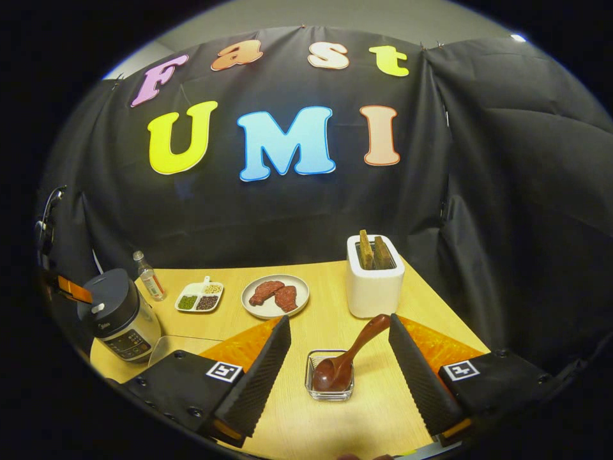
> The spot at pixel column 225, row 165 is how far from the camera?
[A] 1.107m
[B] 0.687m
[B]
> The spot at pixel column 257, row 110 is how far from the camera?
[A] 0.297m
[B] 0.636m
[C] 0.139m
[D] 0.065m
[B]
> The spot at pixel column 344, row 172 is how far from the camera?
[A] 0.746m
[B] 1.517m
[A]
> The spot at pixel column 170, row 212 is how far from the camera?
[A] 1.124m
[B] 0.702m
[B]
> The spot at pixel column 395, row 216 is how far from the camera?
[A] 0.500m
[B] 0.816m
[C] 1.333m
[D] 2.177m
[B]
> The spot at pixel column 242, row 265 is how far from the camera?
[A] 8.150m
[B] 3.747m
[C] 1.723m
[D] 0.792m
[D]
